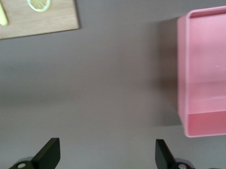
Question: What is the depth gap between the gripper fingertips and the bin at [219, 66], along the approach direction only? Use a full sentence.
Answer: Moving straight along its axis, the tool tip reaches the level of the bin at [219, 66] after 31.5 centimeters.

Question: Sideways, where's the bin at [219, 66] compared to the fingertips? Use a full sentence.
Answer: To line the gripper up with the bin at [219, 66], it needs to move 30.6 centimeters right.

